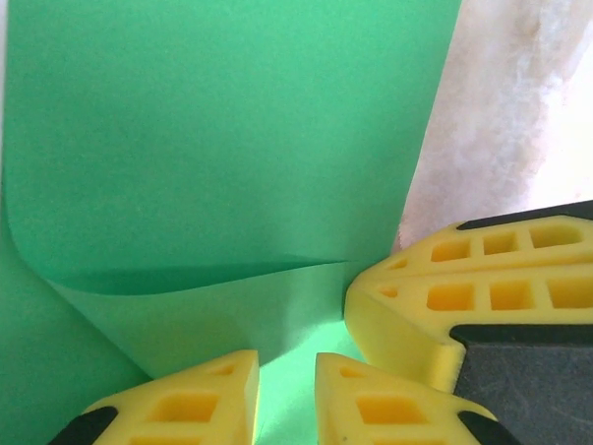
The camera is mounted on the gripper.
i need the depth for the paper seen at 222,135
Use cm.
7.3 centimeters
Find the depth of the surface at 208,390. Use cm.
6.9 centimeters
Depth of the surface at 568,106 from the viewer? Use cm.
17.5 centimeters
Depth of the surface at 151,39 from the viewer? Use cm.
6.1 centimeters
Is the surface at 266,122 more than 20 centimeters from where the picture was taken?
nope
Is the camera more than 16 centimeters away from the surface at 414,198?
nope
So how far away from us is the surface at 398,295 in this picture? Use cm.
9.1 centimeters
How far is the surface at 422,279 from where the picture was taken? Use cm.
9.4 centimeters
